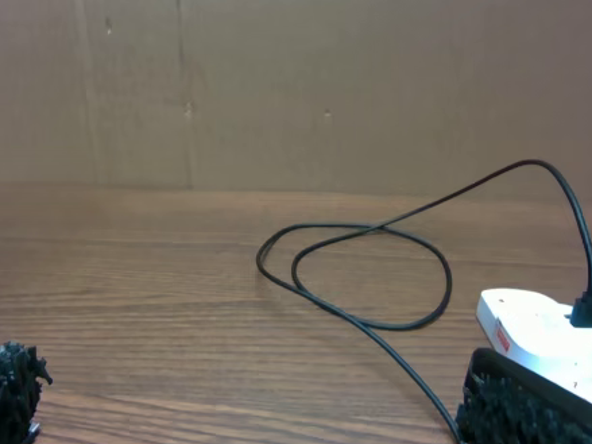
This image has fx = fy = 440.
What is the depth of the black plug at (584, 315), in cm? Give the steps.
Physical size: about 2.2 cm
Opposite edges: (580, 327), (591, 295)
Apparent size = sqrt((591 - 580)^2 + (327 - 295)^2) = 34 px
Distance from the camera = focal length * physical size / apparent size = 440 * 2.2 / 34 = 28.5 cm
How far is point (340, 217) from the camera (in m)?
0.56
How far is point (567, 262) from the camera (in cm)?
45.5
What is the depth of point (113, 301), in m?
0.41
